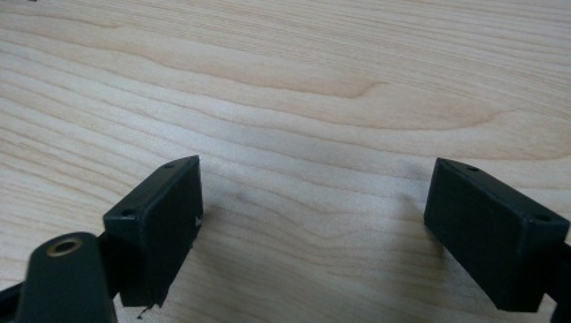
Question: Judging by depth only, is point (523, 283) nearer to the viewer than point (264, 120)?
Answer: Yes.

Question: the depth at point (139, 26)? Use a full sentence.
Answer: From the viewpoint of this photo, point (139, 26) is 0.163 m away.

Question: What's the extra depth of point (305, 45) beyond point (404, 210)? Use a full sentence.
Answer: Compared with point (404, 210), point (305, 45) is farther from the lens by 0.026 m.

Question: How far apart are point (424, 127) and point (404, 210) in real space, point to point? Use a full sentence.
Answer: distance from point (424, 127) to point (404, 210) is roughly 0.042 m

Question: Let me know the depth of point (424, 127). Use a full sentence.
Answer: From the viewpoint of this photo, point (424, 127) is 0.139 m away.

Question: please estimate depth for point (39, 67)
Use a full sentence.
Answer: The depth of point (39, 67) is 0.159 m.

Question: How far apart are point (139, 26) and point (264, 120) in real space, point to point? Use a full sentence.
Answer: The straight-line distance between point (139, 26) and point (264, 120) is 0.093 m.

